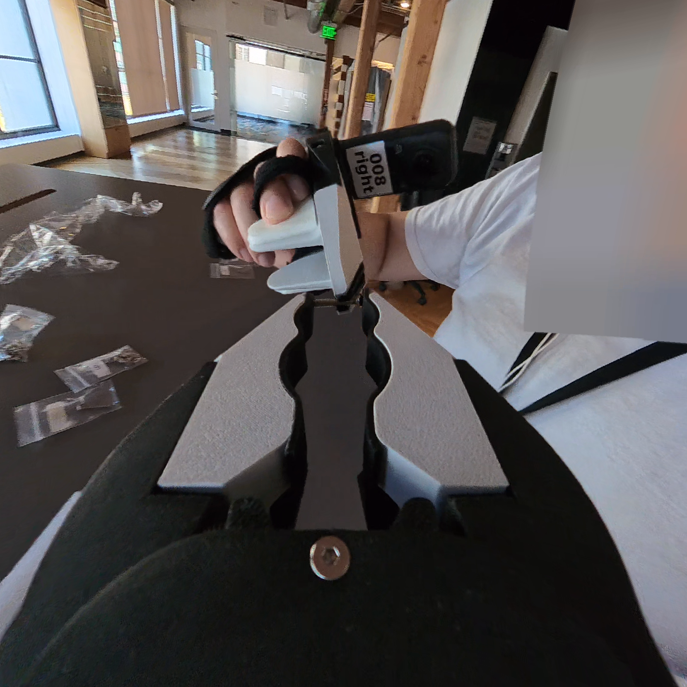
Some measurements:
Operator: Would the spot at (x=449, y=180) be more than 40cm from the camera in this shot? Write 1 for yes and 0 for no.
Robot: 0
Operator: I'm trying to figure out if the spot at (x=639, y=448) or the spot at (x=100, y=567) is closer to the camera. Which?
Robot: Closer: the spot at (x=100, y=567)
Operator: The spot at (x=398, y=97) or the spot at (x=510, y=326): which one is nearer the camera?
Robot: I'd say the spot at (x=510, y=326).
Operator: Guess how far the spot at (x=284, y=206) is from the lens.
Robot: The depth is 17.4cm.
